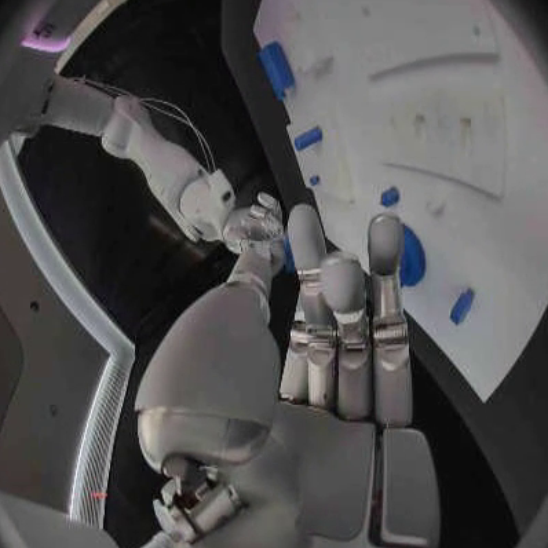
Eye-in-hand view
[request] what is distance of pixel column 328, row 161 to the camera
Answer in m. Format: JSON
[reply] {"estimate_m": 0.240}
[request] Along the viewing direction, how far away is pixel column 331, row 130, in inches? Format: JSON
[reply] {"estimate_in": 7.9}
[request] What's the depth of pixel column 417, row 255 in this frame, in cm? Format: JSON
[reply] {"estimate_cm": 15.0}
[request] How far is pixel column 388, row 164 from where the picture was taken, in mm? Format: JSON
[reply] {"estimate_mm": 147}
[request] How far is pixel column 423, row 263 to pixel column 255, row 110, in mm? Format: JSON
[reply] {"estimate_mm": 525}
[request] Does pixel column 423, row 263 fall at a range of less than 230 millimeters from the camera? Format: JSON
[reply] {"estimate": true}
